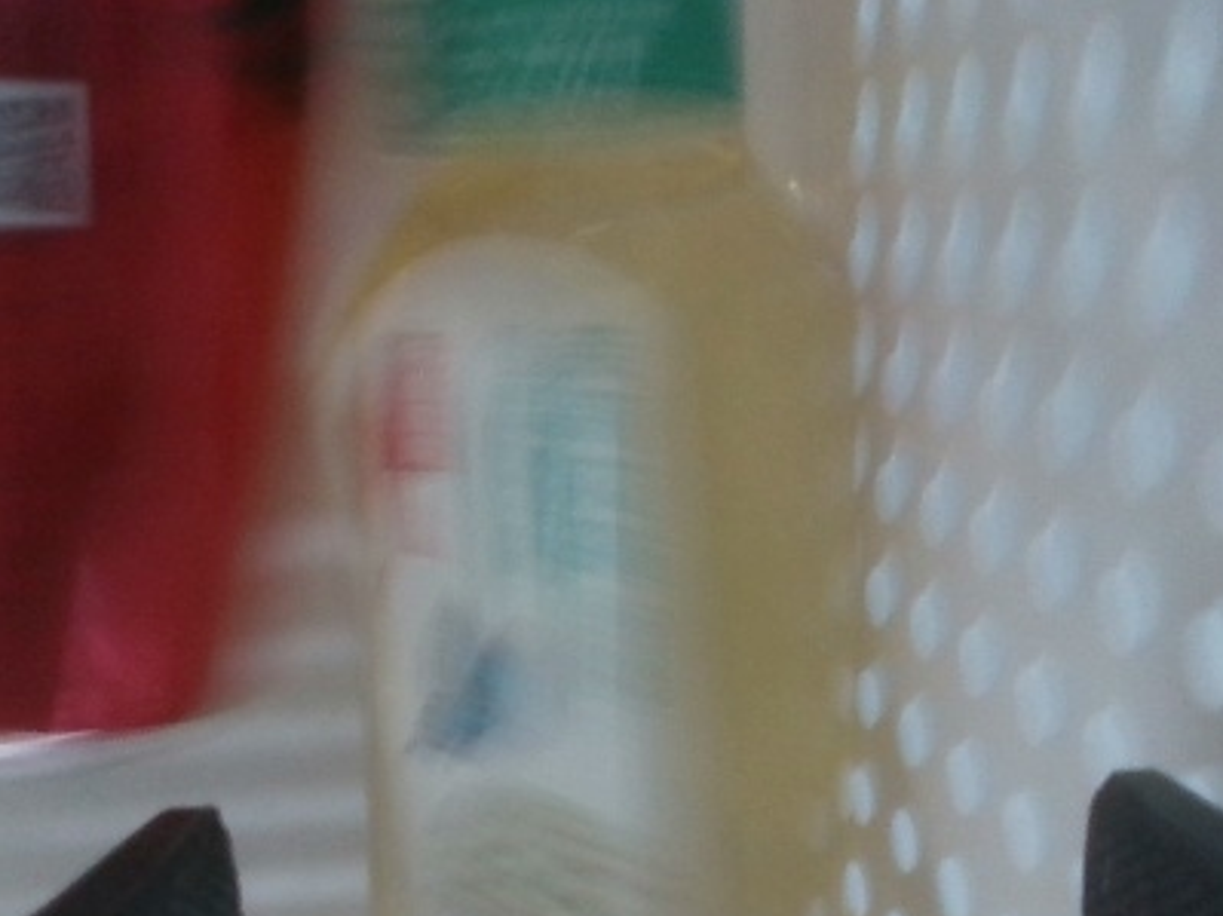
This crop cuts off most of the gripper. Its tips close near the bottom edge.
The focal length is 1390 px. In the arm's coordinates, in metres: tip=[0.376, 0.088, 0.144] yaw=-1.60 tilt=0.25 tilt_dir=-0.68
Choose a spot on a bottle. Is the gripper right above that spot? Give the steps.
Bottle: pixel (586, 396)
Spot straight below the gripper: (573, 680)
Error right in the picture ≈ 0.004 m
Error up in the picture ≈ 0.039 m
Picture right, in the arm's axes = (cos(yaw), sin(yaw)) = (cos(-1.60), sin(-1.60)) = (-0.029, -1.000)
Picture up, in the arm's axes = (-sin(yaw), cos(yaw)) = (1.000, -0.029)
Move = error right · picture right + error up · picture up = 0.004 · (-0.029, -1.000) + 0.039 · (1.000, -0.029) = (0.039, -0.005) m
Goal = tip + move = (0.376, 0.088) + (0.039, -0.005) = (0.415, 0.083) m
Length of the move = √(0.039² + (-0.005)²) = 0.039 m
Lined up (within 0.02 m)? 0.039 ≥ 0.02, so no
